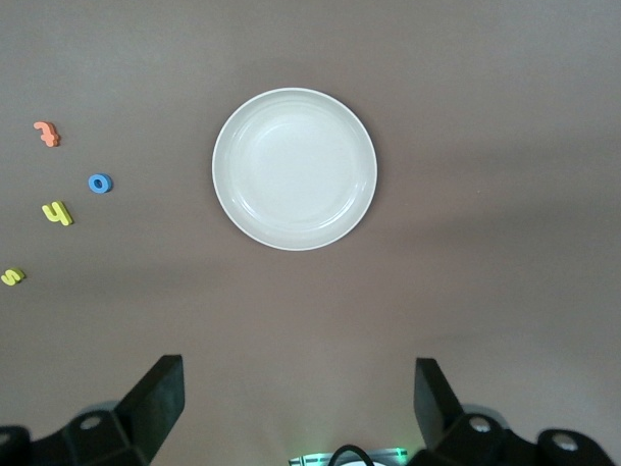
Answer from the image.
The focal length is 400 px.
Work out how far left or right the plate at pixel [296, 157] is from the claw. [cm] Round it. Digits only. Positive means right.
-3

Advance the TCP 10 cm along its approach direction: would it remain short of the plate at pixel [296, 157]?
yes

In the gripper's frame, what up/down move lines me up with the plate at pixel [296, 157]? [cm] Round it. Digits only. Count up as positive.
10

